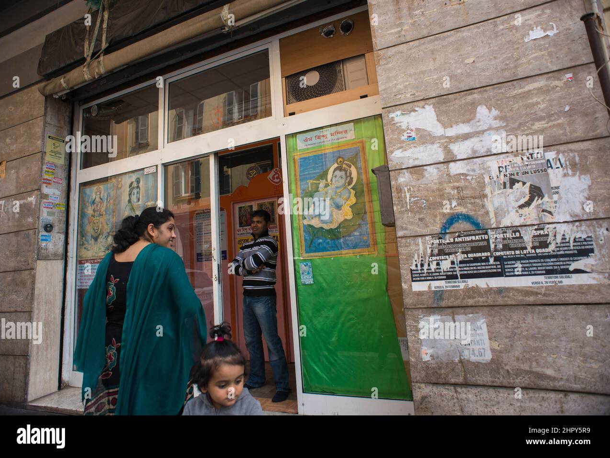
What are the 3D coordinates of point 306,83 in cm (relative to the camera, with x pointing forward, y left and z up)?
(329, -2, 146)

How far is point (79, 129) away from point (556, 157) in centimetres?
564

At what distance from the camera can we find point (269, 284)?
3639 mm

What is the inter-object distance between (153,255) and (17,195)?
11.1 feet

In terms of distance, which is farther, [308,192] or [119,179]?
[119,179]

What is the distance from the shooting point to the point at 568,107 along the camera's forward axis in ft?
6.82

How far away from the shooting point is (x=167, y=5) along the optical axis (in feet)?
12.1

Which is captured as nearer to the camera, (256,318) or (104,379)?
(104,379)

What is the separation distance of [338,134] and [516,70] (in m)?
1.42

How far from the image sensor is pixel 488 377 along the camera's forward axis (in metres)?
2.05

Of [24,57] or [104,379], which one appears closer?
[104,379]

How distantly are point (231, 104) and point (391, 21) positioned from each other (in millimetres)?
1946

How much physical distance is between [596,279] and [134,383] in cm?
299

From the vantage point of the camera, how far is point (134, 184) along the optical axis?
4111 millimetres

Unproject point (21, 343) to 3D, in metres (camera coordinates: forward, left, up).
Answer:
(3.95, 3.43, -1.39)

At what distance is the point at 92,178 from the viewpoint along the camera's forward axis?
4447 mm

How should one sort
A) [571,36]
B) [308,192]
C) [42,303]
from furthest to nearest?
[42,303], [308,192], [571,36]

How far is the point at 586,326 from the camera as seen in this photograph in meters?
1.92

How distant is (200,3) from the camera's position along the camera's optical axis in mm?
3467

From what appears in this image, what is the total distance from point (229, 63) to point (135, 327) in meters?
3.02

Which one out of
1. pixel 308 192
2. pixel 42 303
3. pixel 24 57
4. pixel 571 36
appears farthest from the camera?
pixel 24 57

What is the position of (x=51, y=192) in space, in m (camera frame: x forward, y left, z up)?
(4.32, 3.34, 0.49)

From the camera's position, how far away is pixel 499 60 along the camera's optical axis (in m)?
2.25
